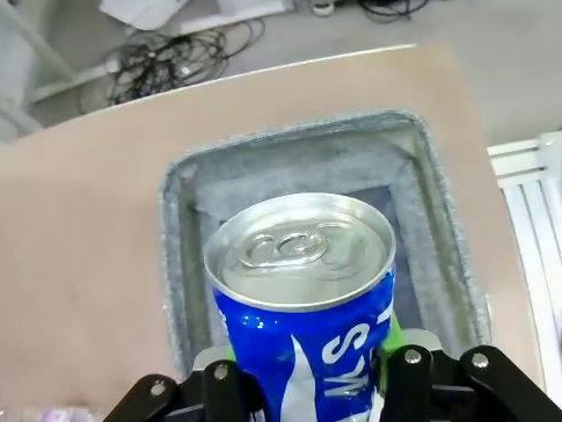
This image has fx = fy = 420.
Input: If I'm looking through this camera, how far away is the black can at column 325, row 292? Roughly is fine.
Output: I'd need a view that shows the black can, and this one doesn't.
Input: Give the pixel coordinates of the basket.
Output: column 293, row 140
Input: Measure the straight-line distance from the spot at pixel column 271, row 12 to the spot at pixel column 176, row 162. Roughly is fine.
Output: Looks like 142 cm.
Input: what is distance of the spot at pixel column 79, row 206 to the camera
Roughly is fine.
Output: Looks like 43 cm.
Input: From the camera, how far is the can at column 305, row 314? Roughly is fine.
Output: Somewhere near 10 cm.
